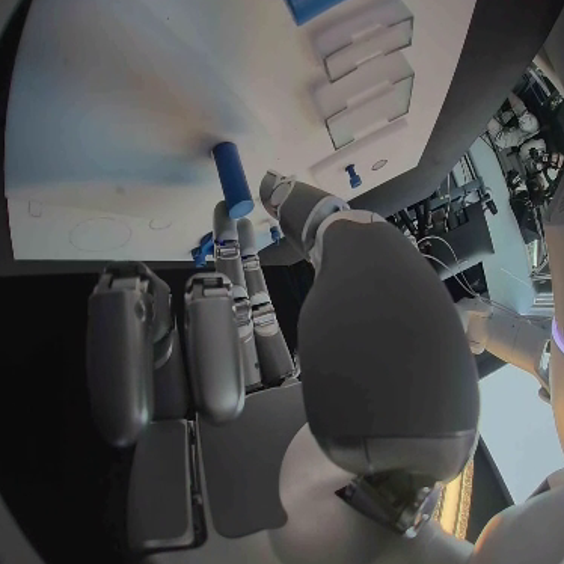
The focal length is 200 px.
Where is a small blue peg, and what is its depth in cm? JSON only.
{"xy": [232, 177], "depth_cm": 11.7}
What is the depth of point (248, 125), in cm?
12.2
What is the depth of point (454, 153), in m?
0.316
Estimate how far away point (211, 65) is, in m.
0.076
